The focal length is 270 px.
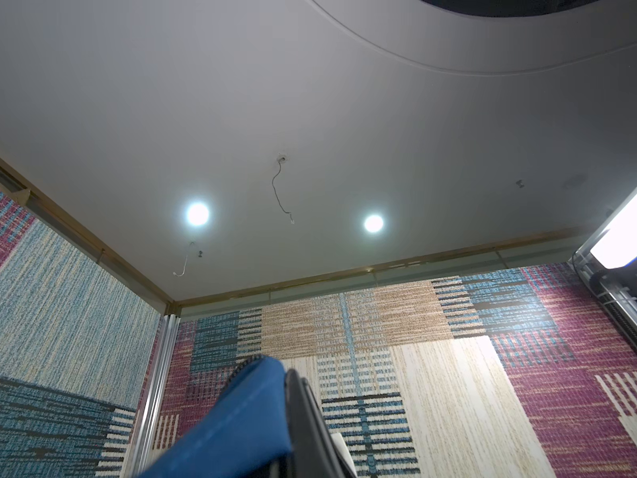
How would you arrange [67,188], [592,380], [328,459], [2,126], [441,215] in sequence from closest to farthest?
[328,459] → [592,380] → [2,126] → [67,188] → [441,215]

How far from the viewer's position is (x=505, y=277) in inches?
26.74

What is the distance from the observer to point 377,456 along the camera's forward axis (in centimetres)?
51.7

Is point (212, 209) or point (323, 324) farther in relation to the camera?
point (212, 209)

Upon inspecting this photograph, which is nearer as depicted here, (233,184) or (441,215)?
(233,184)

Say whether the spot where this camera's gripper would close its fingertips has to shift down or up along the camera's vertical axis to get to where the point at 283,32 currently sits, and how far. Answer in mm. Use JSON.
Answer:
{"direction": "up", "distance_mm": 943}

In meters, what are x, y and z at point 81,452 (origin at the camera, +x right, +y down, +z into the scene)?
(-0.430, 0.363, 0.442)

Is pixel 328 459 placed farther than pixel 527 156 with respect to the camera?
No

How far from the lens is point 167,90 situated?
4.226ft

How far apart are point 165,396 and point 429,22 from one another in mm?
1707

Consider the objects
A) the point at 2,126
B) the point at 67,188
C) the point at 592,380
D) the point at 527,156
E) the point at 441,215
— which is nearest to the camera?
the point at 592,380

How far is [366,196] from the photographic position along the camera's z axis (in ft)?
6.69

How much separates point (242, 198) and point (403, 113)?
45.51 inches

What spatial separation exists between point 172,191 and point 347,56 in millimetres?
1352

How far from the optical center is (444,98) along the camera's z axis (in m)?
1.57

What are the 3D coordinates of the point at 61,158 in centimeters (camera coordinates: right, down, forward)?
(-160.0, -46.8, 145.7)

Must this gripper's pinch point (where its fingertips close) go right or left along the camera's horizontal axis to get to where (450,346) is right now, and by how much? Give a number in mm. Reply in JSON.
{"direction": "right", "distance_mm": 283}

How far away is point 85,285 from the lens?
1.591 ft

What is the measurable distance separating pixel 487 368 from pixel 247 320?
53.3 centimetres

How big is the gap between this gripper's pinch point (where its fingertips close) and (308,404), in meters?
0.02

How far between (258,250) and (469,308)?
1917 millimetres

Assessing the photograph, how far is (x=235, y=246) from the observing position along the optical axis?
7.454 feet

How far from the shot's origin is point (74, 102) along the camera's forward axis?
1249 millimetres

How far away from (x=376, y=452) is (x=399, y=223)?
1932 millimetres

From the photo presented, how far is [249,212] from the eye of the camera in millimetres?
1999

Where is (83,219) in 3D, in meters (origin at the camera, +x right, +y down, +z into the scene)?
(-1.800, -0.137, 1.827)

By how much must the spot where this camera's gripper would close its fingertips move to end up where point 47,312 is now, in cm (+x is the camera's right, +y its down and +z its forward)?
(-45.4, 7.2, 31.3)
